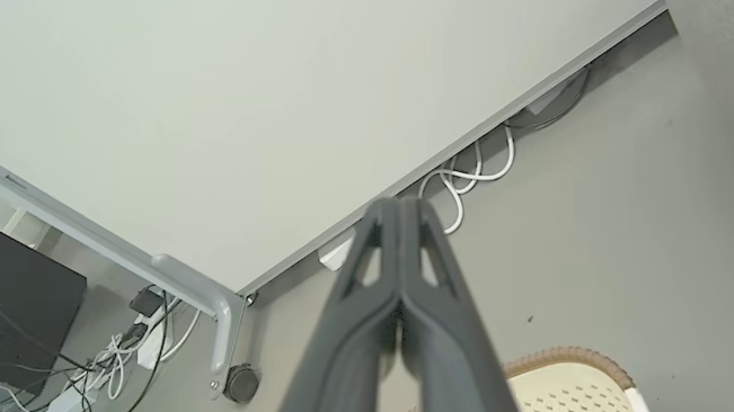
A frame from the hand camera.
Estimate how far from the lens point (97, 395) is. Estimated at 149.0 centimeters.
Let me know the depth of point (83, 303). It's about 208.0 centimeters away.
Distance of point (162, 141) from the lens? 85.4 centimeters from the camera.
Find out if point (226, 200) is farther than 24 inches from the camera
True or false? true
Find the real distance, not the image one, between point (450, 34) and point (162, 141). My estimate is 45.8 centimeters.
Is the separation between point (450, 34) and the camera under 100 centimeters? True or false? true
